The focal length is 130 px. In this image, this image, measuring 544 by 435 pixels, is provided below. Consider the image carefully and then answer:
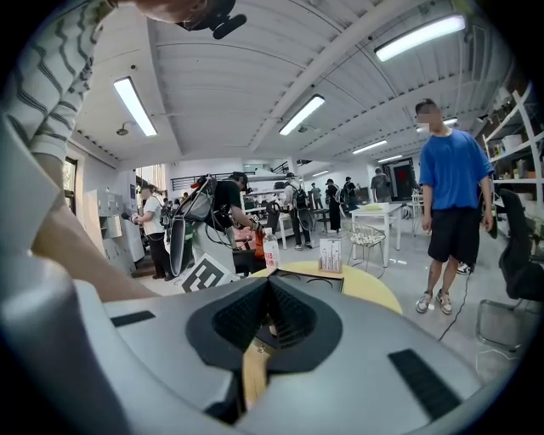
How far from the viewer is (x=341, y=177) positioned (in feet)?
15.020

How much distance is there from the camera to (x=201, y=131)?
7.645 feet

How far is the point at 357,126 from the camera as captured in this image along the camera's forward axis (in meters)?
2.748

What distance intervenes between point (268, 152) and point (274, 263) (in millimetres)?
3990

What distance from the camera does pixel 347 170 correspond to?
4419 mm

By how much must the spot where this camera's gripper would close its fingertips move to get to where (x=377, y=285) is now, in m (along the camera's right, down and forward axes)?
(0.384, 0.197, 0.239)

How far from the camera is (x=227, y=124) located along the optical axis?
233.3 centimetres

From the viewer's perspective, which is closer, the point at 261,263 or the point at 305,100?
the point at 261,263

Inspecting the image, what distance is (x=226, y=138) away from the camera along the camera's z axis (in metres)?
2.872

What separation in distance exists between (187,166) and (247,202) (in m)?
3.657

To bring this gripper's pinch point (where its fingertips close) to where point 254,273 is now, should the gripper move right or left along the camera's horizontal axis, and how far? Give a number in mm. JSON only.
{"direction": "left", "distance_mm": 79}

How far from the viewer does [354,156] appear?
167.27 inches

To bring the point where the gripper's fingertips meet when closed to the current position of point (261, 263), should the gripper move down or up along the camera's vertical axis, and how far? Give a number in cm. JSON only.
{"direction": "down", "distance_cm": 44.5}

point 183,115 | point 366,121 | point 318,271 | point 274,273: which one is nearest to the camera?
point 274,273

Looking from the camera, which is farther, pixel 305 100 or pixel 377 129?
pixel 377 129

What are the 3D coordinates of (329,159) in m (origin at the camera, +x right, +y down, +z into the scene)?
(2.300, -2.238, 4.652)

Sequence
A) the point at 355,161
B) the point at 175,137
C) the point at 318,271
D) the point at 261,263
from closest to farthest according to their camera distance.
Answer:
1. the point at 318,271
2. the point at 261,263
3. the point at 175,137
4. the point at 355,161

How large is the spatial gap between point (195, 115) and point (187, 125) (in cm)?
33.6

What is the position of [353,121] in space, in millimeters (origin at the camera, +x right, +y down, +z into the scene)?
(2078, -2410, 2518)

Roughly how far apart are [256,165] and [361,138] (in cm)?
404.2

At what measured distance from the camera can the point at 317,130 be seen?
2662 mm

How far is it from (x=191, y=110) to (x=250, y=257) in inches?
101.80

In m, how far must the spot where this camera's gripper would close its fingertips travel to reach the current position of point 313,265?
0.566

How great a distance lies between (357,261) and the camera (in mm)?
1788

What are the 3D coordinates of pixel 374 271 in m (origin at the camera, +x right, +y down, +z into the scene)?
(1.426, 0.787, 1.421)

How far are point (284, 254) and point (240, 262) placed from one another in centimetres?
151.6

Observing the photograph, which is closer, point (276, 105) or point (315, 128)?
point (276, 105)
